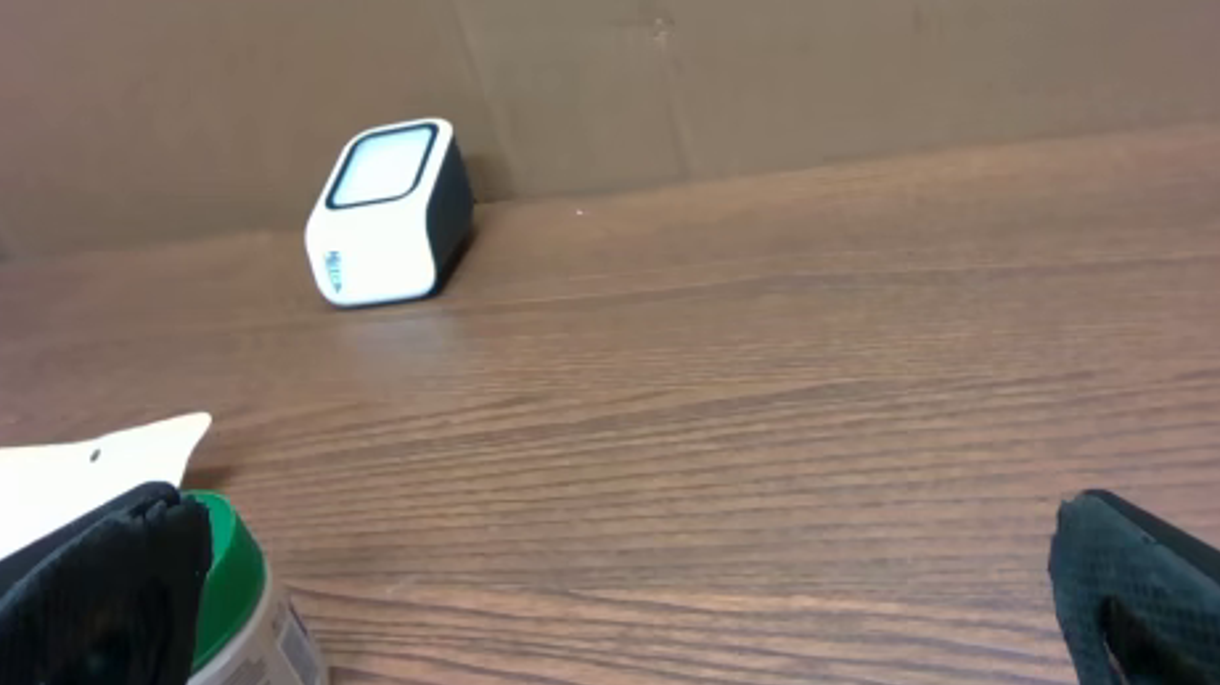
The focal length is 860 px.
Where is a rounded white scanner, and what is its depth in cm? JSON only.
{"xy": [392, 215], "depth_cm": 56.5}
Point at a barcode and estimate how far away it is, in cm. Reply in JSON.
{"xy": [297, 651], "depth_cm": 28.9}
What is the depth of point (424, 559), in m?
0.362
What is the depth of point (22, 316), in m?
0.730
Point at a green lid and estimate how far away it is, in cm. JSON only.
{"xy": [234, 588], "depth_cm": 26.2}
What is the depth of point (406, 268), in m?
0.569
